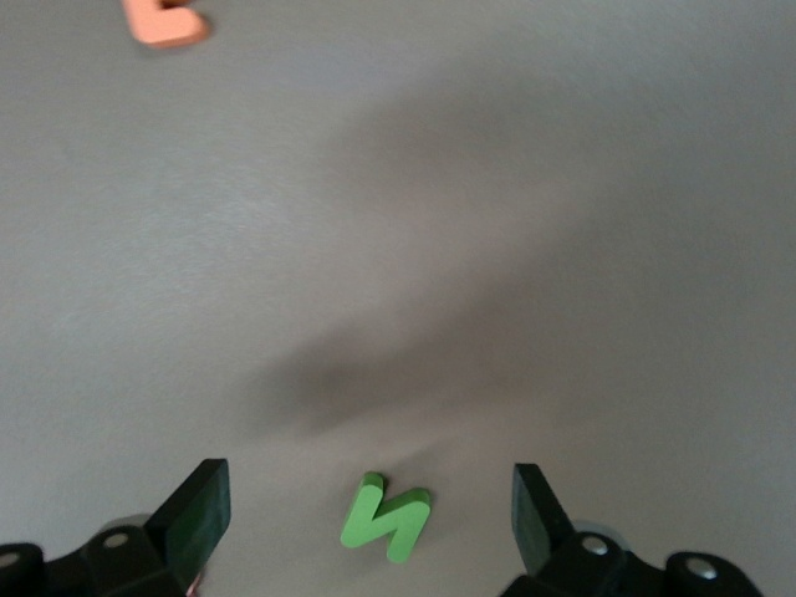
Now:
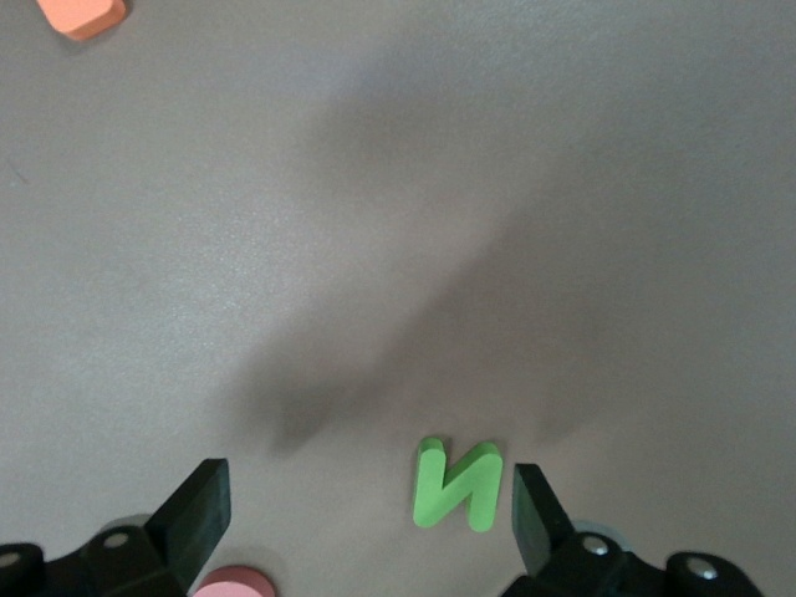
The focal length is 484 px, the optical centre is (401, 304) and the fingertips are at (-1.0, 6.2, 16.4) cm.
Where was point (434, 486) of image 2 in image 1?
[365, 516]
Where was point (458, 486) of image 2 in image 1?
[386, 521]
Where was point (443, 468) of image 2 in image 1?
[377, 503]
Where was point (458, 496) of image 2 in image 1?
[384, 529]
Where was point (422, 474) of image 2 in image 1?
[357, 504]
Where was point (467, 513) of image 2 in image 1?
[387, 545]
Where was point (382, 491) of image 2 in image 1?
[319, 508]
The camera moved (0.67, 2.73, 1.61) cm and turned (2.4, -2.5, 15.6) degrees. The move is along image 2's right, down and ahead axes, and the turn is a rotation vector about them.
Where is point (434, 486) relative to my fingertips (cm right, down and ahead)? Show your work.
Same point in image 1: (365, 516)
Lens distortion: small
With the camera's turn undone = (365, 516) rotated by (-2.4, 2.5, -15.6) degrees = (448, 540)
Disparity in y = 540 − 486 = 54 px
Pixels from centre = 540 − 304 = 236 px
Depth = (focal length × move down − pixels from centre × move ahead) ÷ disparity = (484 × 2.73 − 236 × 1.61) ÷ 54 = (1321.32 − 379.96) ÷ 54 = 941.36 ÷ 54 = 17.4 cm
Right of the camera = (x − centre x) × depth ÷ focal length = (434 − 401) × 17.4 ÷ 484 = 1.2 cm
Down from the camera = (y − centre y) × depth ÷ focal length = (486 − 304) × 17.4 ÷ 484 = 6.5 cm
From the fingertips = (right, down, depth) − fingertips = (1.2, 6.5, 17.4) − (-1.0, 6.2, 16.4) = (2.2, 0.3, 1.0) cm
Between the fingers? maybe
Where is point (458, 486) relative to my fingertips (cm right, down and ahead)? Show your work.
Same point in image 1: (386, 521)
Lens distortion: small
With the camera's turn undone = (386, 521) rotated by (-2.4, 2.5, -15.6) degrees = (470, 539)
Disparity in y = 539 − 486 = 53 px
Pixels from centre = 539 − 304 = 235 px
Depth = (focal length × move down − pixels from centre × move ahead) ÷ disparity = (484 × 2.73 − 235 × 1.61) ÷ 53 = (1321.32 − 378.35) ÷ 53 = 942.97 ÷ 53 = 17.8 cm
Right of the camera = (x − centre x) × depth ÷ focal length = (458 − 401) × 17.8 ÷ 484 = 2.1 cm
Down from the camera = (y − centre y) × depth ÷ focal length = (486 − 304) × 17.8 ÷ 484 = 6.7 cm
From the fingertips = (right, down, depth) − fingertips = (2.1, 6.7, 17.8) − (-1.0, 6.2, 16.4) = (3.1, 0.5, 1.4) cm
Between the fingers? maybe
